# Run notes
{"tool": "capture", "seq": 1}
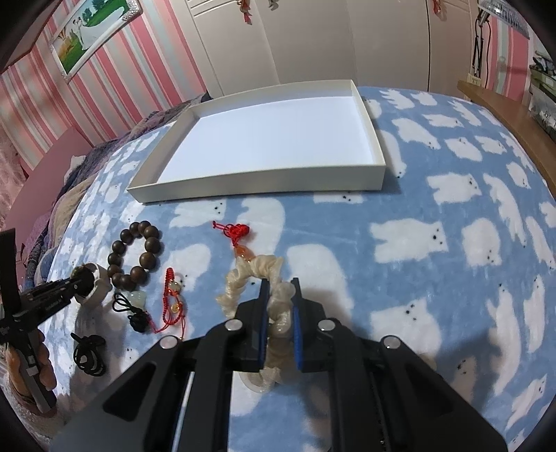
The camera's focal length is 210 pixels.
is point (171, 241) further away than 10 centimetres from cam Yes.
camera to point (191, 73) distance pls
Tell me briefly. From where the picture was taken, point (191, 73) is about 131.7 centimetres away.
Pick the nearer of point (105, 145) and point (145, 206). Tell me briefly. Comparing point (105, 145) and point (145, 206), the smaller distance from the camera belongs to point (145, 206).
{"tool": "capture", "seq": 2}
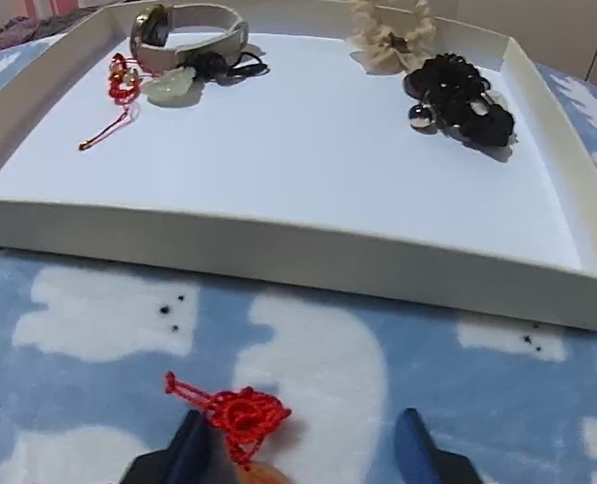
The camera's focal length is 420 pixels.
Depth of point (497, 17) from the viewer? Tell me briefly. Point (497, 17) is at a depth of 85.4 centimetres.
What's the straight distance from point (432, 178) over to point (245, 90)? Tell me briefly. The actual distance between point (432, 178) and point (245, 90) is close to 12.3 centimetres.
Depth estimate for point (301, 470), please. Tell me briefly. Point (301, 470) lies at roughly 10.9 centimetres from the camera.
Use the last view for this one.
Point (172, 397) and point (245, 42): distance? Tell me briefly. The distance of point (172, 397) from point (245, 42) is about 24.3 centimetres.
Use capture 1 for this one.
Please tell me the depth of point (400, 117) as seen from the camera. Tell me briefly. The z-distance from the camera to point (400, 117) is 25.6 centimetres.
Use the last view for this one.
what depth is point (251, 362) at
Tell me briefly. The depth of point (251, 362) is 13.2 centimetres.
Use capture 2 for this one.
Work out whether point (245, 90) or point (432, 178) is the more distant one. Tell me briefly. Comparing point (245, 90) with point (432, 178), the object at greater depth is point (245, 90).
